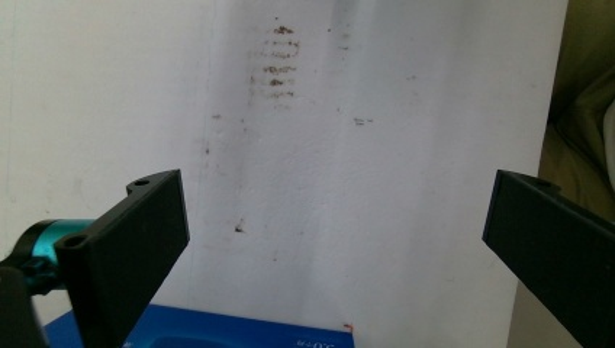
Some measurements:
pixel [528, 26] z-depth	26.9 centimetres
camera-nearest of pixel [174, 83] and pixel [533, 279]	pixel [533, 279]
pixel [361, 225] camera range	28.3 centimetres
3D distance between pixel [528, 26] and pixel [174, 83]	31.2 centimetres
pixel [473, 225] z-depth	28.1 centimetres
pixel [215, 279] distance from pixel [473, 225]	23.9 centimetres
